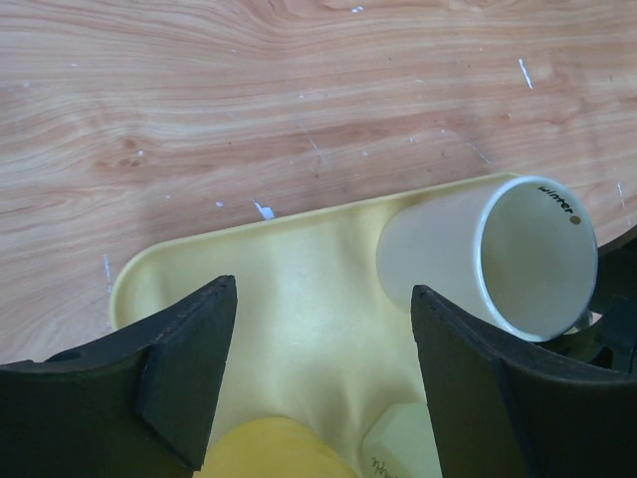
The forward offset of the yellow tray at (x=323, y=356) from the gripper's fingertips along the gripper's pointing direction is 2.1 cm.
